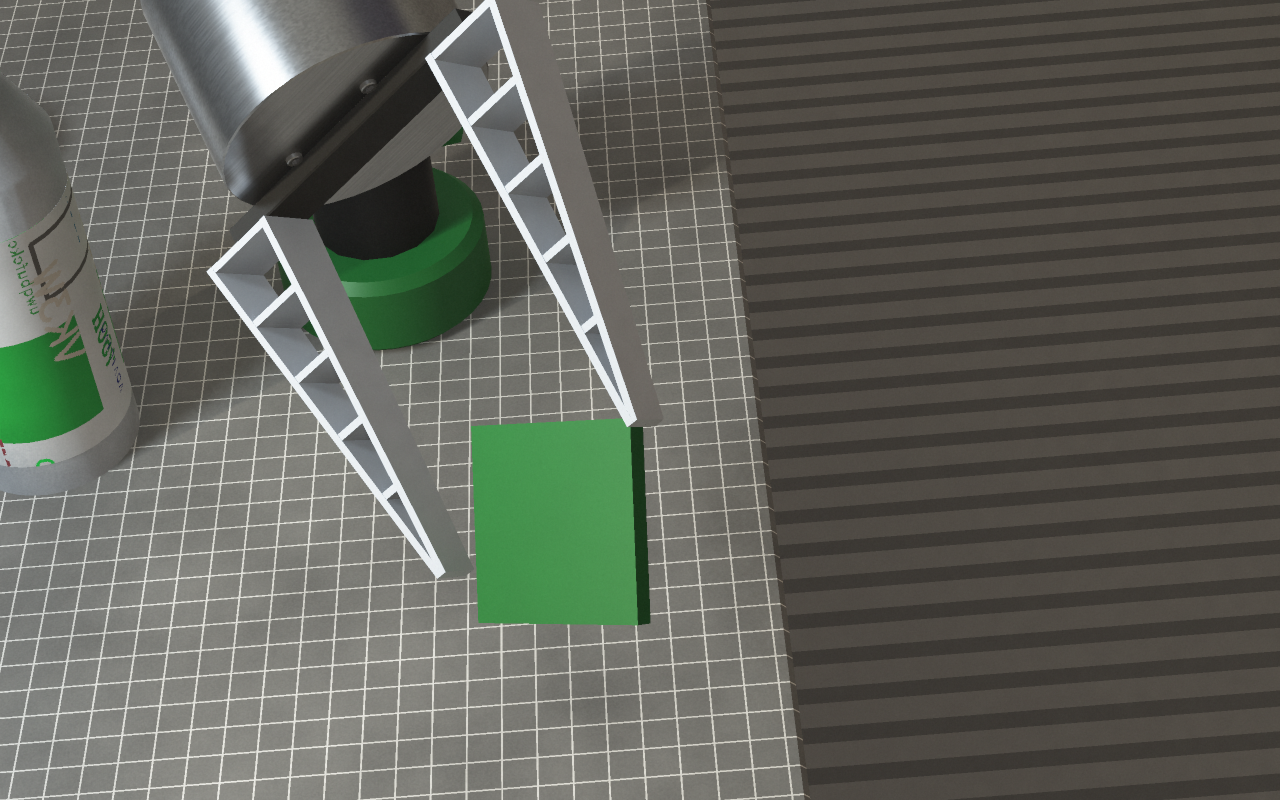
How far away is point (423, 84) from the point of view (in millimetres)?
639

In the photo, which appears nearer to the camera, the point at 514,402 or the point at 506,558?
the point at 506,558

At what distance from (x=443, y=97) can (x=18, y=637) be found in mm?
272

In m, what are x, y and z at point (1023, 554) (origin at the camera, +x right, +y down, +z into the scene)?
(0.314, 0.126, 1.875)

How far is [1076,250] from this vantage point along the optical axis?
214.8cm

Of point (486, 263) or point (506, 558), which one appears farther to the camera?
point (486, 263)

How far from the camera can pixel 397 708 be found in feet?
2.52

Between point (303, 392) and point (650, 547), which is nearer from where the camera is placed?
point (303, 392)

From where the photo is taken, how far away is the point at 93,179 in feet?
3.26

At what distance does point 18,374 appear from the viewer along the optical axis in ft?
2.67

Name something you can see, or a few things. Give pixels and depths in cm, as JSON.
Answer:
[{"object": "tile", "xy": [561, 523], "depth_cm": 60.8}]

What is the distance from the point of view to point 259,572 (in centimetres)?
81.7

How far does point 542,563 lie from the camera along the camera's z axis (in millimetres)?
612

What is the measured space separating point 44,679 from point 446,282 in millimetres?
215

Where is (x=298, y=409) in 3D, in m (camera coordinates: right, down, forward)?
(-0.131, 0.004, 0.878)

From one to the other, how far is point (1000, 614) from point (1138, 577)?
11.9cm

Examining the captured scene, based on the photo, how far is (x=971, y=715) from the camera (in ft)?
5.77

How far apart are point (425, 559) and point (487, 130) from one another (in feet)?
0.39
